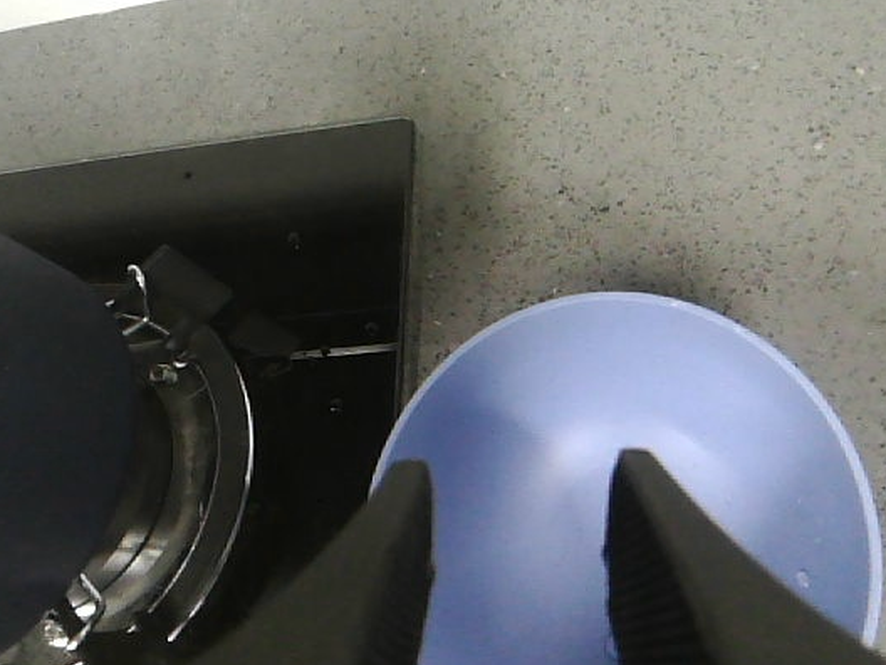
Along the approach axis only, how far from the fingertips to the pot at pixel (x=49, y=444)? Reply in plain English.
Around 125 millimetres forward.
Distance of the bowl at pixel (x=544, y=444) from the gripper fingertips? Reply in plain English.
It measures 195 millimetres.
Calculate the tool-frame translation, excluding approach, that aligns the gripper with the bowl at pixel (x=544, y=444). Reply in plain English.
To center the bowl at pixel (x=544, y=444) on the tool axis, the gripper moves 9 millimetres right and 92 millimetres down.
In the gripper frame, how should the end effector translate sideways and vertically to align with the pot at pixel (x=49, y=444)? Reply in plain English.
The in-plane displacement from the gripper axis to the pot at pixel (x=49, y=444) amounts to 144 millimetres left and 62 millimetres down.
